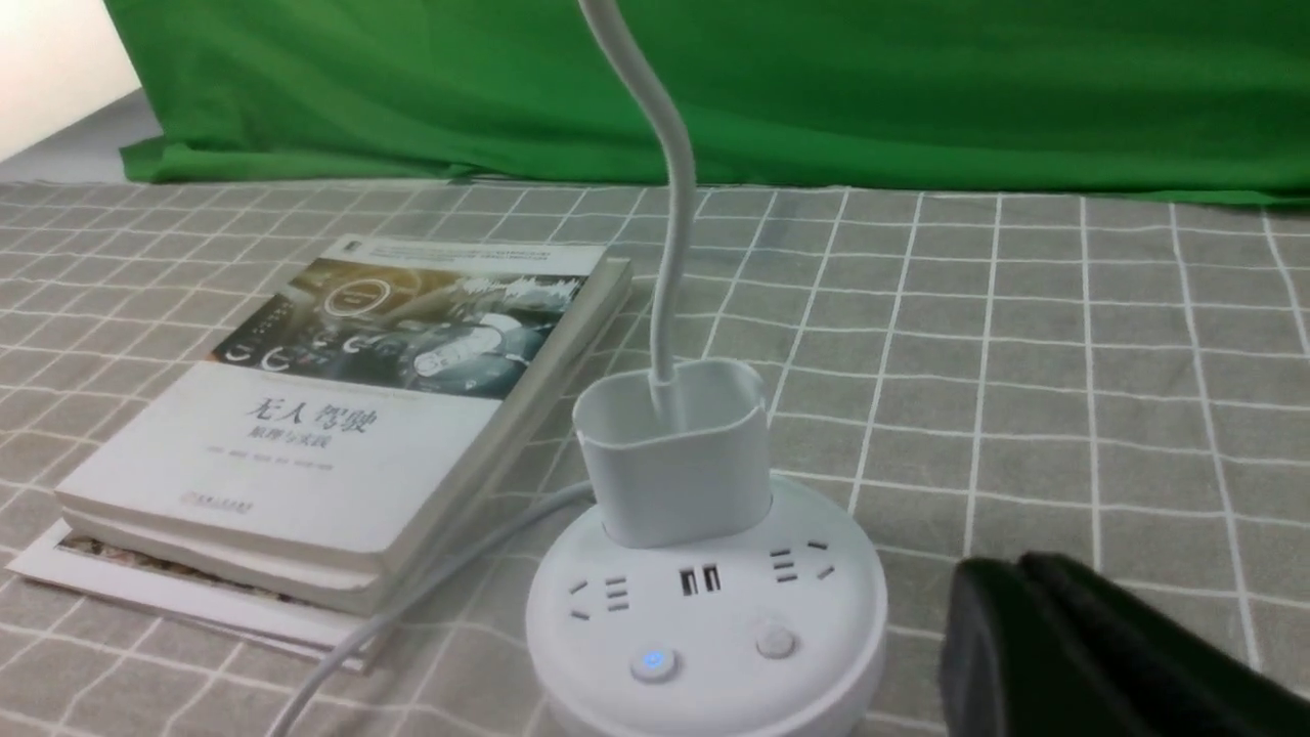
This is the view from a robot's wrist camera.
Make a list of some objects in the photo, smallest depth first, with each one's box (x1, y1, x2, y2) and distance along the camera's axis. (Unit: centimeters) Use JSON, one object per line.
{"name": "white round power strip", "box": [527, 476, 887, 737], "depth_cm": 32.1}
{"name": "white power adapter", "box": [526, 0, 887, 737], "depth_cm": 34.0}
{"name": "white paperback book", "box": [55, 236, 630, 615], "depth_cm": 41.7}
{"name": "white paper booklet", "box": [7, 521, 382, 671], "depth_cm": 42.8}
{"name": "green cloth", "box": [106, 0, 1310, 205], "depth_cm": 55.1}

